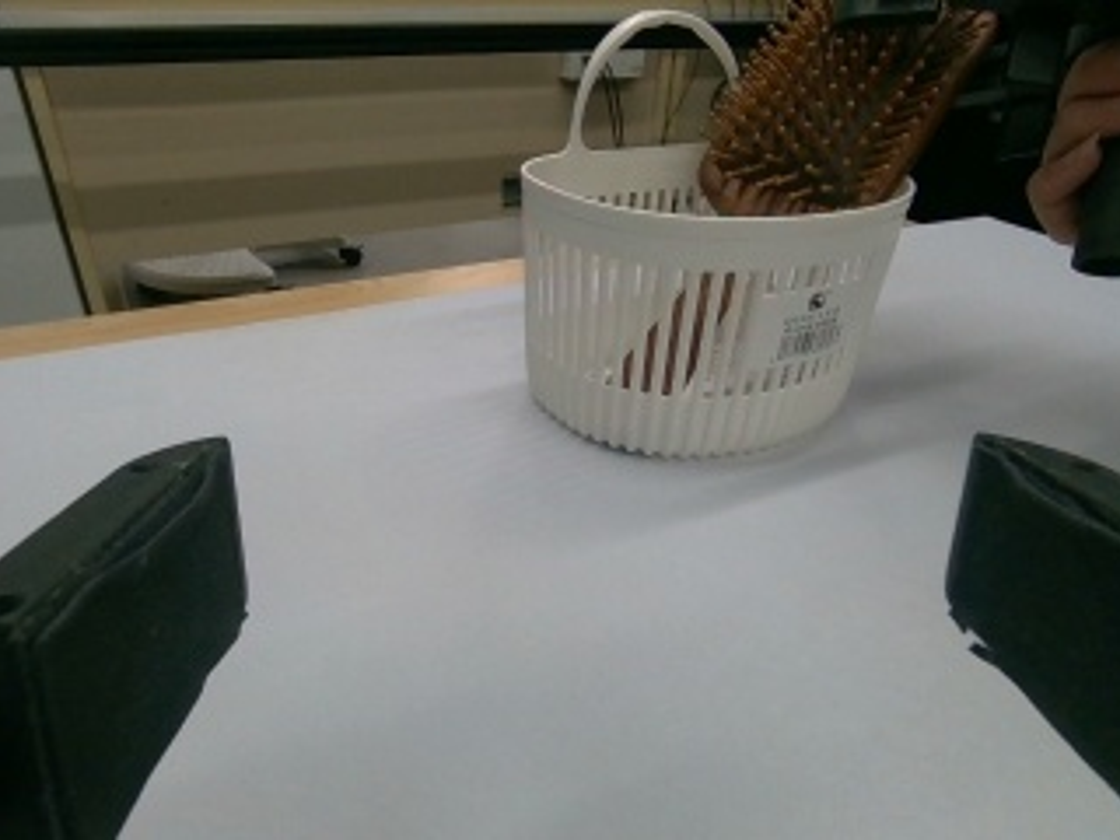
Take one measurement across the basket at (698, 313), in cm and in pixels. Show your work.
Real size: about 15.3 cm
Opposite edges: (537, 162), (855, 361)
Size in pixels = sqrt((855 - 537)^2 + (361 - 162)^2) = 375 px
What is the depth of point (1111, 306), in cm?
45.9
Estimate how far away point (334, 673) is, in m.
0.213
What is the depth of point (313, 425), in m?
0.328
